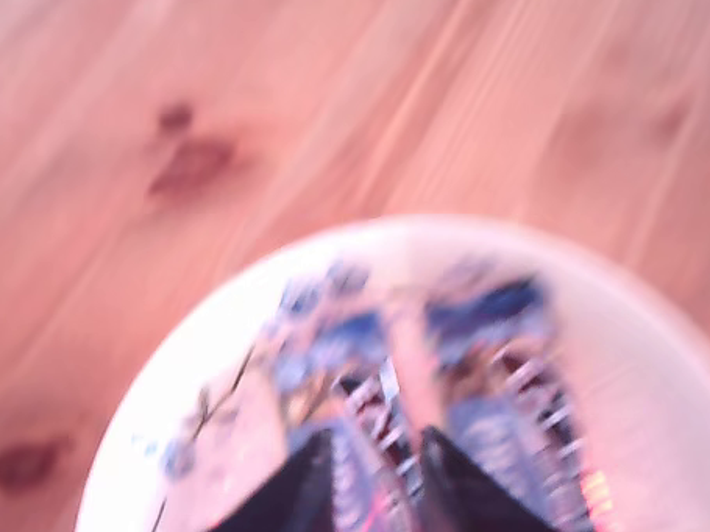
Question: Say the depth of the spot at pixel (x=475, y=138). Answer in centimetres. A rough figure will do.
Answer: 36 centimetres

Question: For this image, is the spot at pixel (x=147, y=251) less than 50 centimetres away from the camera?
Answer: Yes

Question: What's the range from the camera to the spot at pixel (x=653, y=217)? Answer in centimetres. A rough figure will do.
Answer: 32 centimetres

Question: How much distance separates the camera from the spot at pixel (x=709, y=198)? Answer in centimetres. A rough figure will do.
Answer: 32 centimetres

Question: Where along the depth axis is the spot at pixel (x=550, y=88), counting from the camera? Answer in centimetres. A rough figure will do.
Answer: 36 centimetres

